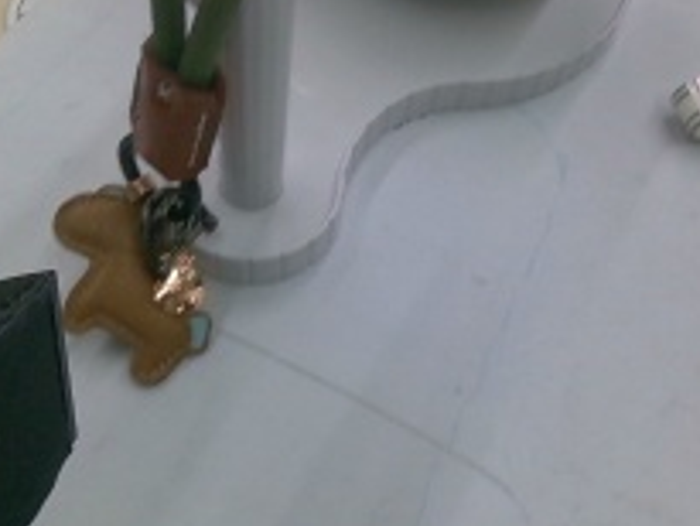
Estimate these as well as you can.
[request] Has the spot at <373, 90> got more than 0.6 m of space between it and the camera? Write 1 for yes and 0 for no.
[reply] 0
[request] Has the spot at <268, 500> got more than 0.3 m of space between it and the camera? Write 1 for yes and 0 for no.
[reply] 0
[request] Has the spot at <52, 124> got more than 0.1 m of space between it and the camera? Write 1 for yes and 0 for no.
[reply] 1
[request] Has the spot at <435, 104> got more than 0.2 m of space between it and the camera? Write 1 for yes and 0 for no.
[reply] 1
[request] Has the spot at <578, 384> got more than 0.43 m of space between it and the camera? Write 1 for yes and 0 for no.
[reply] 0
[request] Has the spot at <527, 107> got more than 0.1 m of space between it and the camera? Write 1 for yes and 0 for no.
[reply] 1
